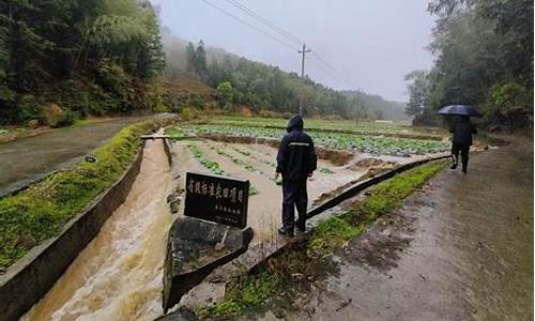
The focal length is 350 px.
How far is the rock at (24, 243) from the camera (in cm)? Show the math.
Edge pixels: (15, 243), (36, 243)
Real size ≈ 30.3 cm
Size in the image = 36 - 15 = 21 px
Depth = focal length · real size / size in the image = 350 · 30.3 / 21 = 505.0 cm
